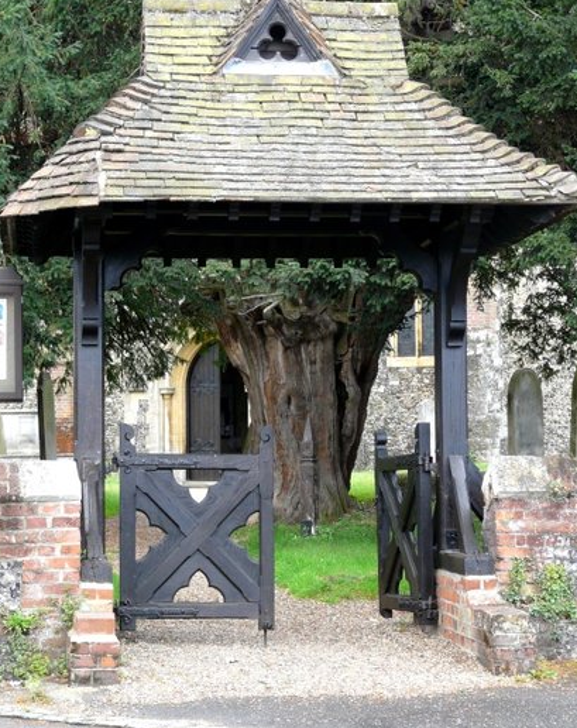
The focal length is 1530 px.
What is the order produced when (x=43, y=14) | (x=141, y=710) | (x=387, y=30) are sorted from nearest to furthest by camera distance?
(x=141, y=710)
(x=387, y=30)
(x=43, y=14)

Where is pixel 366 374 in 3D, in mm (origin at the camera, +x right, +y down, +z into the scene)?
(1115, 152, 22049)

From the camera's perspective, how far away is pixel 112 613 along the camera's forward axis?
30.3 feet

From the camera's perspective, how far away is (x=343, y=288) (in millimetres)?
18737

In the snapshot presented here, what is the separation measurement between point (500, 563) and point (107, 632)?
8.59ft

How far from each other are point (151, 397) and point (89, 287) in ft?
87.0

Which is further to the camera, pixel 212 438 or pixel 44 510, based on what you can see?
pixel 212 438

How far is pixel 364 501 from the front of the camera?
24.1 meters

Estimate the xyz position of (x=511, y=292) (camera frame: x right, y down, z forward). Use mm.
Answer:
(2993, -957, 20617)

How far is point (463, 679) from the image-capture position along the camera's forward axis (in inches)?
362

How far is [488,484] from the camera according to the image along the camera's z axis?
1005 centimetres

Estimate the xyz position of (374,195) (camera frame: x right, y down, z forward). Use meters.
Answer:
(0.57, -1.11, 10.08)

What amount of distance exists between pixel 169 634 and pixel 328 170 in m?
3.56

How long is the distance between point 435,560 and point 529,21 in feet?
25.0

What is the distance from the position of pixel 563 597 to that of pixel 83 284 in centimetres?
380

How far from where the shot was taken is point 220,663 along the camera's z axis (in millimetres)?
9747

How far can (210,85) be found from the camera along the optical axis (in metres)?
11.3

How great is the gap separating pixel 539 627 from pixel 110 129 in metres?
4.45

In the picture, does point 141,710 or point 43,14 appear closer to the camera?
point 141,710

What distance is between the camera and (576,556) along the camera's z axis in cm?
1004

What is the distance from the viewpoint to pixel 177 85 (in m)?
11.3

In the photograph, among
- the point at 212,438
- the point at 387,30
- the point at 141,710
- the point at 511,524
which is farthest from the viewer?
the point at 212,438

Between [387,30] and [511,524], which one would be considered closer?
[511,524]
